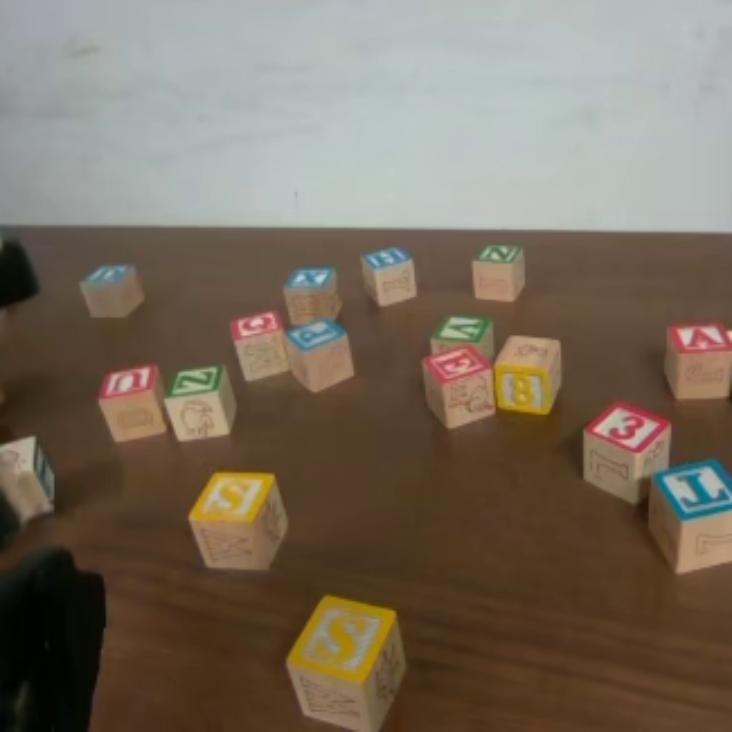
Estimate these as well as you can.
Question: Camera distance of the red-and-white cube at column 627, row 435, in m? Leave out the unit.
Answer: 0.337

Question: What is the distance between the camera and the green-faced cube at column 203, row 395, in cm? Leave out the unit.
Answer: 40.5

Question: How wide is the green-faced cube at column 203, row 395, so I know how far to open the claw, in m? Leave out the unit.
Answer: 0.037

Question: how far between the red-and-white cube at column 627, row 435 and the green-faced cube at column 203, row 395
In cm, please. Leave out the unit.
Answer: 22.8

